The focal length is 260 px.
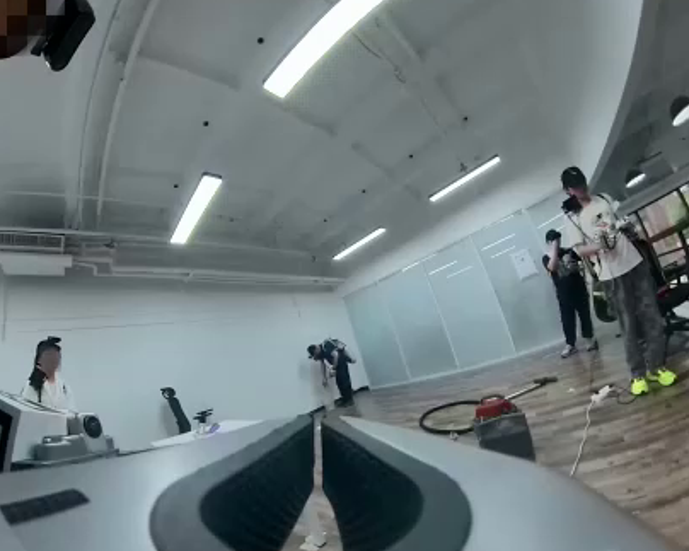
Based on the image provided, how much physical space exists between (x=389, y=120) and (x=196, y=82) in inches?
105.00

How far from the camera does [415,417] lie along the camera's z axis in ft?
10.111

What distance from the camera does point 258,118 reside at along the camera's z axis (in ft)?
9.462

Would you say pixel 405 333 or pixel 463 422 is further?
pixel 405 333

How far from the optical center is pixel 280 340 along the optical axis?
505.2 cm

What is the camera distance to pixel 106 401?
2389 mm

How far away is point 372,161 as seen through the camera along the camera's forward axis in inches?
172.04

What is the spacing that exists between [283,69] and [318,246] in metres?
4.714

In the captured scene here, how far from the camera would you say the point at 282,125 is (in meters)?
3.127

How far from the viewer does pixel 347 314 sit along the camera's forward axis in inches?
270.61

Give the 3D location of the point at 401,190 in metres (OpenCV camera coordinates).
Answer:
(1.182, -1.749, 5.208)

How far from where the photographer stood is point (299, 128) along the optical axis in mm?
3281

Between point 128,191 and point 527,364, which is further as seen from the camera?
point 527,364

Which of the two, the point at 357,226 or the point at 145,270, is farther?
the point at 357,226

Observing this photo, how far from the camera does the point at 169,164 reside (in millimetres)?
2835

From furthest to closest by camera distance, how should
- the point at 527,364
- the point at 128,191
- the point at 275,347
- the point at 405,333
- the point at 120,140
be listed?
the point at 405,333 > the point at 275,347 > the point at 527,364 > the point at 128,191 > the point at 120,140

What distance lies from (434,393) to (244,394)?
325.3 centimetres

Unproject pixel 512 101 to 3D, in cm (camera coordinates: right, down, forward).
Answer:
(281.5, -288.5, 354.0)

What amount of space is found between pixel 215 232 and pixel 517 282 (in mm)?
5842

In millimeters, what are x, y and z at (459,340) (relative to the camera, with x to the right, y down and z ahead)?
(2365, 1283, 5000)

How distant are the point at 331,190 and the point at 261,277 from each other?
2.116 metres

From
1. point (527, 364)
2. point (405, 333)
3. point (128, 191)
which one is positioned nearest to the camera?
point (128, 191)

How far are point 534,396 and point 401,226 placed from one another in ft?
14.433
